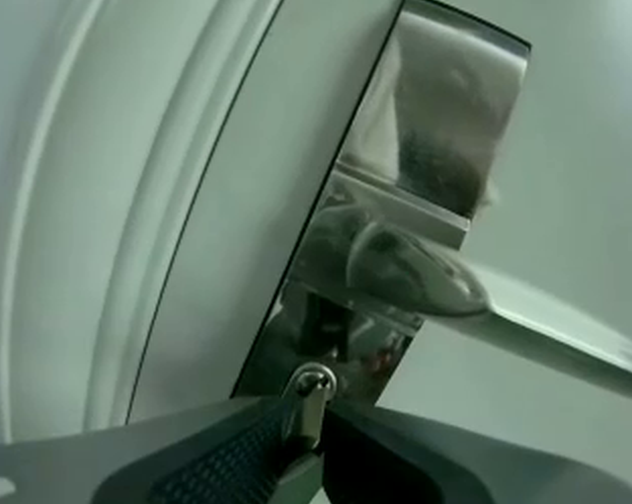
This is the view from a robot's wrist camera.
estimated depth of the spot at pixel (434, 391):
139 mm
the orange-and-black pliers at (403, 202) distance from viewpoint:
not in view
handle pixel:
(539, 330)
